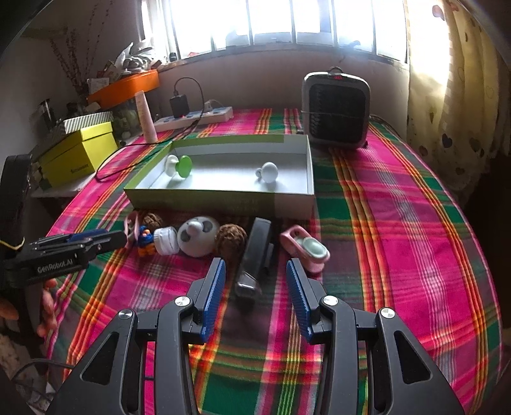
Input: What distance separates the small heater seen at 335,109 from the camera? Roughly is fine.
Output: Roughly 10 inches from the viewpoint.
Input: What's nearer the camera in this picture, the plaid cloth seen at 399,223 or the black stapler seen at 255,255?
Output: The black stapler is closer to the camera.
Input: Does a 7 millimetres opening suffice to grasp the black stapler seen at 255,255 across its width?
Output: No
